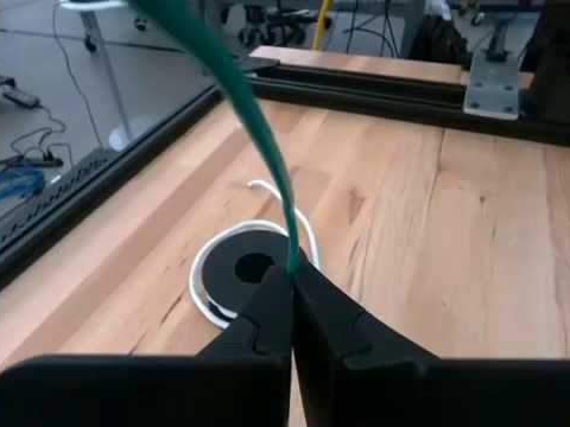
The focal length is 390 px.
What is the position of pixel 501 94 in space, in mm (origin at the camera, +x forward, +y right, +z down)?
(431, 232, -128)

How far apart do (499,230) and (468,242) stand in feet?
0.10

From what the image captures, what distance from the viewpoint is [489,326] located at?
0.25 m

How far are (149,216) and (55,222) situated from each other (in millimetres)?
75

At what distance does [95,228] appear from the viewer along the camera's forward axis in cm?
31.8

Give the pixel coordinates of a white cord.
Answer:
[195, 279]

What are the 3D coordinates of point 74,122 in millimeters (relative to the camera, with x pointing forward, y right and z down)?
(2038, -1167, -504)

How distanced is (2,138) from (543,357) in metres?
2.42

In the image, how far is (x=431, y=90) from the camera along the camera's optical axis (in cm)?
45.9

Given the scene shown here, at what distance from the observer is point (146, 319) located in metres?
0.25

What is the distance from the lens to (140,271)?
11.18 inches

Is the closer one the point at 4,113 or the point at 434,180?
the point at 434,180

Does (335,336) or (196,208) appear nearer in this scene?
(335,336)

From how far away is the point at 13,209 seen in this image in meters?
1.49

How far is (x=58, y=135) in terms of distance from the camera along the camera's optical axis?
1939mm

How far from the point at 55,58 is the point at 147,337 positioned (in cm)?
332.2

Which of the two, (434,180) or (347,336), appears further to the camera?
(434,180)

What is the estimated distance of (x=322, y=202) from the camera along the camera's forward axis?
0.34m
